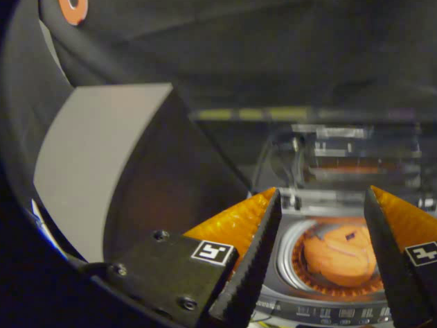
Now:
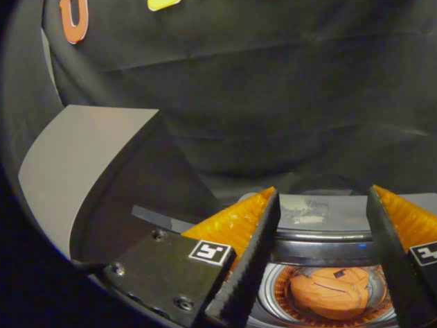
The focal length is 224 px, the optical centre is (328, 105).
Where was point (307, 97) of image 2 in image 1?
[324, 54]
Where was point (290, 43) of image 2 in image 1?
[305, 0]
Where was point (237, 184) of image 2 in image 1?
[252, 141]
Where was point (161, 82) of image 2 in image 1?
[170, 48]
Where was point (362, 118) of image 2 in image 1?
[378, 76]
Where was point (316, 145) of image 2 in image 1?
[332, 101]
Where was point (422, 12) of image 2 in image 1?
out of view
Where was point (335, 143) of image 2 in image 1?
[350, 100]
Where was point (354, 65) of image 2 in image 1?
[372, 23]
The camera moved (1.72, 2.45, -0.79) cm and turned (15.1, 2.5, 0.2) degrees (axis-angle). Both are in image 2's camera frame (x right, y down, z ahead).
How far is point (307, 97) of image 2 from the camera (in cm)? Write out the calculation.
In image 1: (324, 54)
Lens distortion: too large to triangulate
Estimated depth ≈ 57.3 cm
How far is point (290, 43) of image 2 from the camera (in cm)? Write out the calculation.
In image 1: (305, 0)
Lens distortion: too large to triangulate
Estimated depth ≈ 48.7 cm
